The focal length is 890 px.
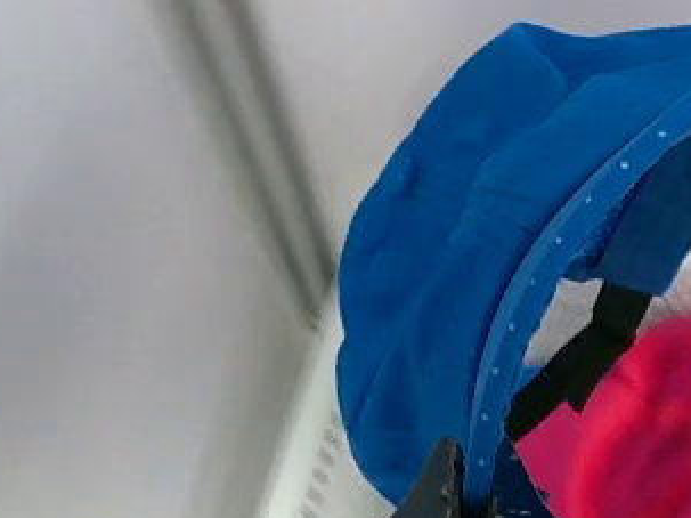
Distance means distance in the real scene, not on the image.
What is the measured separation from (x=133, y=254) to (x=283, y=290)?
186 millimetres

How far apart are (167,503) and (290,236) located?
174 mm

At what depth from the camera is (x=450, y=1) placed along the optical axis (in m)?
0.392

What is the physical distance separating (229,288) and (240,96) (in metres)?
0.104

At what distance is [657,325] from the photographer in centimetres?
48.9

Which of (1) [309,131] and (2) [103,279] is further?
(1) [309,131]

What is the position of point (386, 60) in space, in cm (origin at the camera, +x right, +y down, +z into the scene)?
(2.1, -9.3, 43.5)

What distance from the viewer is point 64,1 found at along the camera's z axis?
32.9 cm

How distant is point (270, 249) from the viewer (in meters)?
0.544

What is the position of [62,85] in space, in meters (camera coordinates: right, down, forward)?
(-0.096, -0.059, 0.335)

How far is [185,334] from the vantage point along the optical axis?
0.455 m

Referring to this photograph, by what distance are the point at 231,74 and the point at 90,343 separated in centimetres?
14.6

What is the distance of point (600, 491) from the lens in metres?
0.478

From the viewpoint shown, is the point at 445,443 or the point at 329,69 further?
the point at 329,69

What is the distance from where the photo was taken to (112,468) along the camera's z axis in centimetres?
40.2

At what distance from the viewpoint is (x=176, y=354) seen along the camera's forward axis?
17.70 inches

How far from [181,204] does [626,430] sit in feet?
0.882

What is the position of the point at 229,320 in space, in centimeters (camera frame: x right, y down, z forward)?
(-6.2, 3.5, 50.1)

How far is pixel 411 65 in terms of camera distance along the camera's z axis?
1.422 ft

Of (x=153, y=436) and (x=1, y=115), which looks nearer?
(x=1, y=115)

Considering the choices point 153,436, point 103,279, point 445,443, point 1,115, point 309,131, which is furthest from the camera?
point 309,131

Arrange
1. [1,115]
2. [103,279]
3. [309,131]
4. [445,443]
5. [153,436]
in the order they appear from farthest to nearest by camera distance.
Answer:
[309,131], [153,436], [103,279], [1,115], [445,443]

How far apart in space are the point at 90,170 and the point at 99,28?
0.051 meters
